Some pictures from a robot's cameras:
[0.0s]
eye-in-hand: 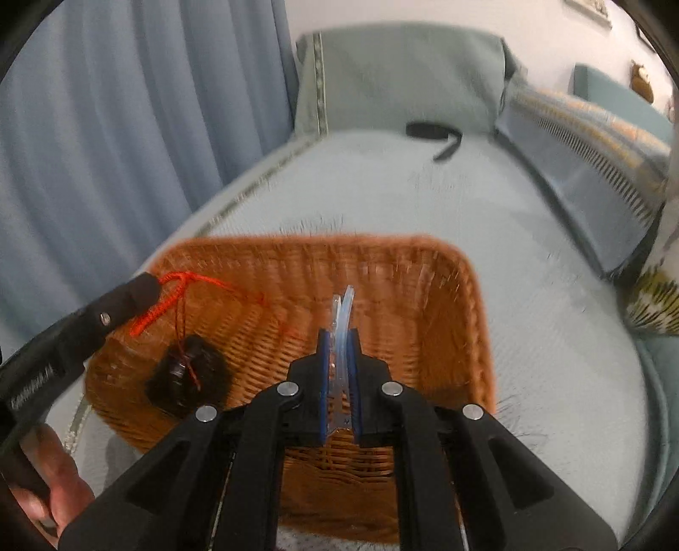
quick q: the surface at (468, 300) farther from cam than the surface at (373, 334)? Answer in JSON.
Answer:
{"answer": false}
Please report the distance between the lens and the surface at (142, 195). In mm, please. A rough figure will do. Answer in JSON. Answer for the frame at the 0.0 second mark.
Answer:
{"answer_mm": 438}
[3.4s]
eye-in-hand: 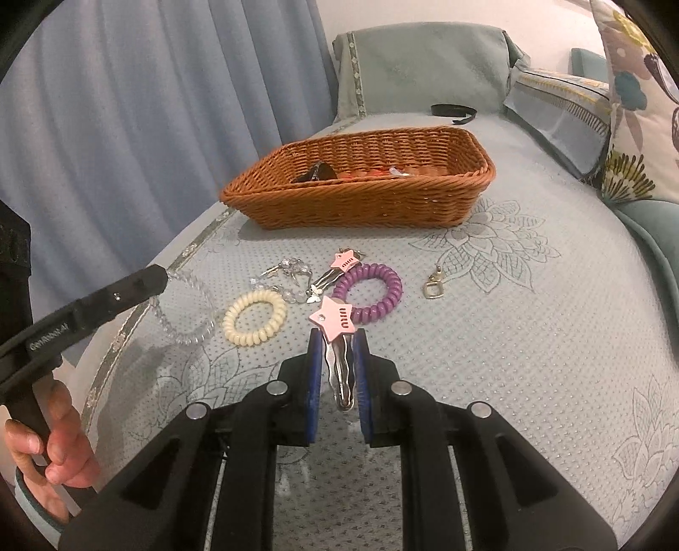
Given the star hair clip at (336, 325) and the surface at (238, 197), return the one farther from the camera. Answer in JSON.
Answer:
{"answer": "surface at (238, 197)"}
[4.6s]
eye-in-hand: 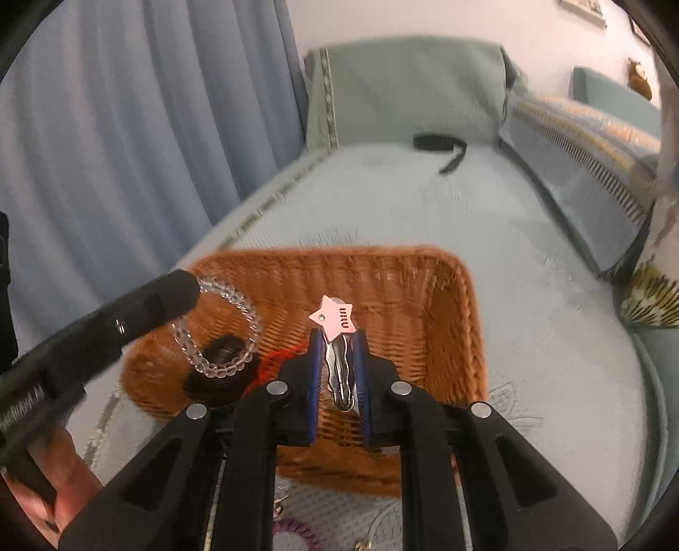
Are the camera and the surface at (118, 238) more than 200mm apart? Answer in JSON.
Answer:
{"answer": true}
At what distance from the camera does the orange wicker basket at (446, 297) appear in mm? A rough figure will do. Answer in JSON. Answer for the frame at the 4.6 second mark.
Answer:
{"answer_mm": 201}
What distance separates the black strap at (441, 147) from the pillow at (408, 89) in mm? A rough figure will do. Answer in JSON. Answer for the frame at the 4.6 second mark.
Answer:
{"answer_mm": 270}
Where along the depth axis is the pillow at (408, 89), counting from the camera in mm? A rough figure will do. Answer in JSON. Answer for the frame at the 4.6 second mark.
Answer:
{"answer_mm": 743}
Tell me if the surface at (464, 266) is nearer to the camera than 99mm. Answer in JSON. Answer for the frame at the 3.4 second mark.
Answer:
{"answer": false}
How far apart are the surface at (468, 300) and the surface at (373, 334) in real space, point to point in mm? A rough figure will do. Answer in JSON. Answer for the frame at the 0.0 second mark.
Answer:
{"answer_mm": 80}
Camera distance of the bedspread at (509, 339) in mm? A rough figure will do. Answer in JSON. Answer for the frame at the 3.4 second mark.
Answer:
{"answer_mm": 140}
